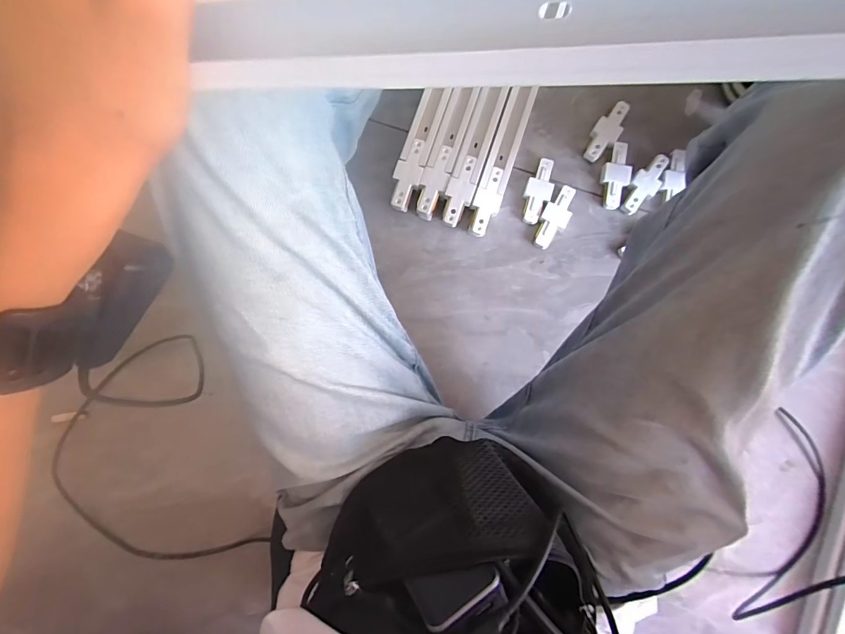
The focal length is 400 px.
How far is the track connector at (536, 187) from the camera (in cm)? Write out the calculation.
Endpoints: (548, 158), (529, 224)
Actual size ~ 9.4 cm
Size in pixels = sqrt((548 - 529)**2 + (224 - 158)**2) = 69 px
Depth = focal length * actual size / size in pixels = 400 * 9.4 / 69 = 54.5 cm
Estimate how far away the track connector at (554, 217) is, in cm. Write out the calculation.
Endpoints: (570, 186), (539, 248)
Actual size ~ 9.3 cm
Size in pixels = sqrt((570 - 539)**2 + (248 - 186)**2) = 69 px
Depth = focal length * actual size / size in pixels = 400 * 9.3 / 69 = 53.9 cm
